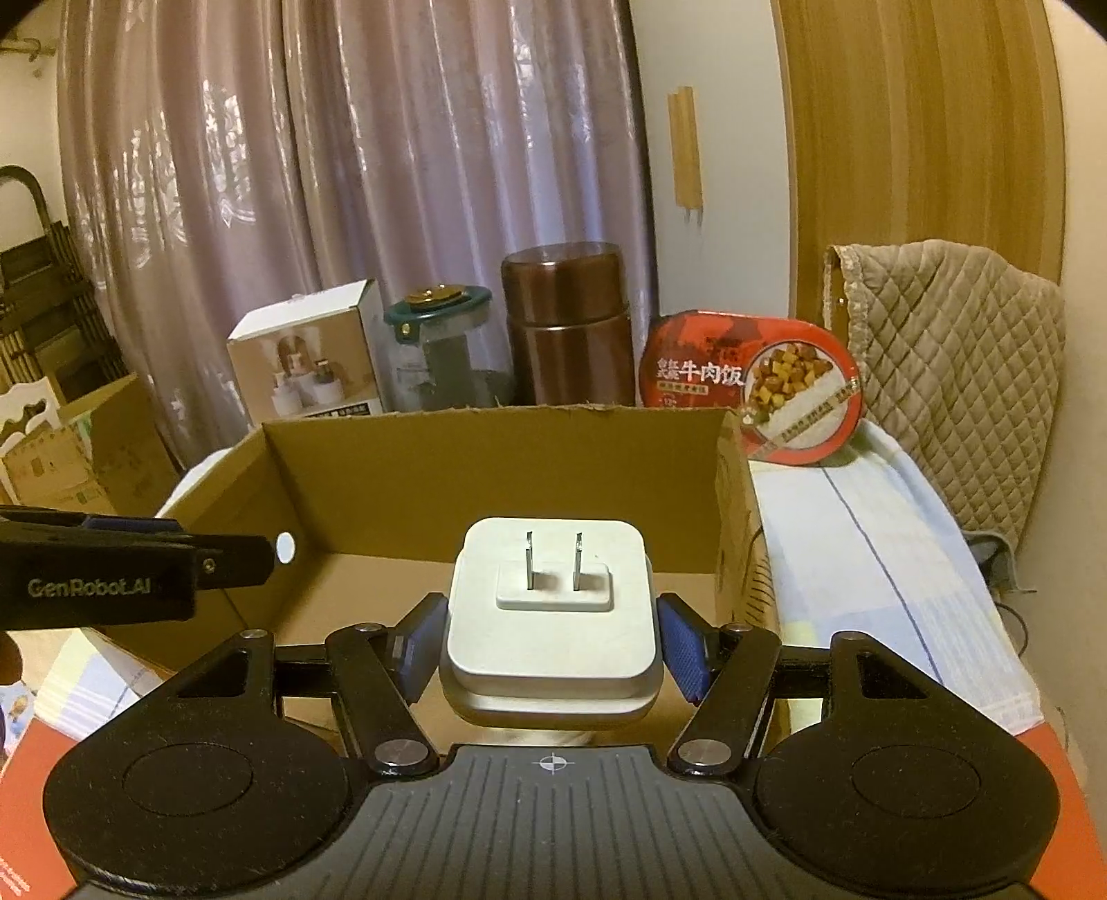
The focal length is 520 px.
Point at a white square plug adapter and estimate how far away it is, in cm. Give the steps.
Location: (551, 642)
Opposite edges: (447, 622), (657, 627)
Apparent size = sqrt((657 - 447)**2 + (627 - 622)**2) = 210 px
Real size ~ 5.0 cm
Depth = focal length * real size / apparent size = 520 * 5.0 / 210 = 12.4 cm
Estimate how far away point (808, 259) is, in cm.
46.7
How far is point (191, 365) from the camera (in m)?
1.356
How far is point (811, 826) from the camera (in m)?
0.041
